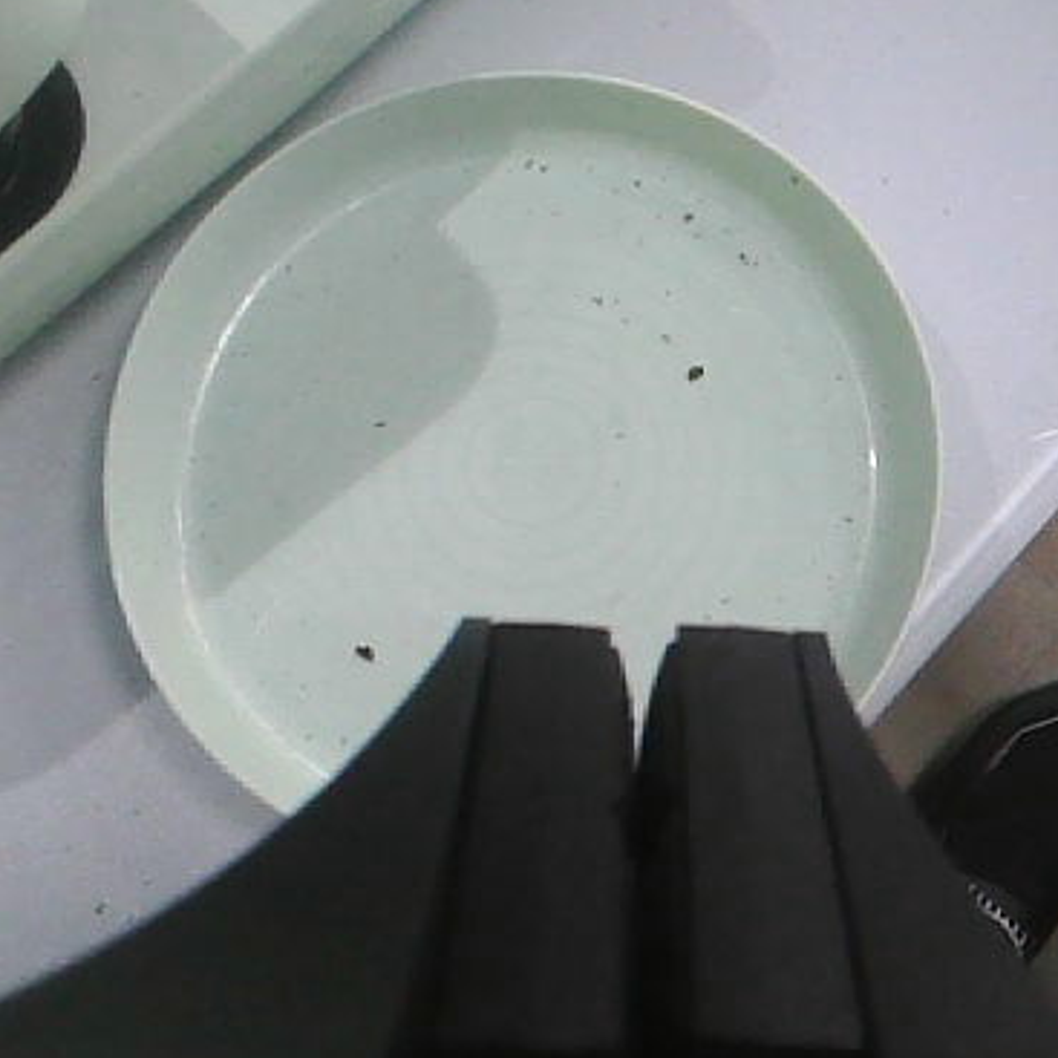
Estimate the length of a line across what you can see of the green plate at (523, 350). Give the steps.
True size ~ 18.3 cm
Edges: (108, 495), (917, 340)
Size in the image = sqrt((917 - 108)**2 + (495 - 340)**2) = 824 px
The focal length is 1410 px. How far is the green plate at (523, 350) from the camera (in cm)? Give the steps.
Distance = focal length * true size / size in the image = 1410 * 18.3 / 824 = 31.3 cm
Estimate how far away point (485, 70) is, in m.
0.36
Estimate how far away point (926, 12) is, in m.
0.37
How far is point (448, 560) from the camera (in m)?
0.32
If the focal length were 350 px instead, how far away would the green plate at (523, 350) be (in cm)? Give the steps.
Distance = focal length * true size / size in the image = 350 * 18.3 / 824 = 7.8 cm
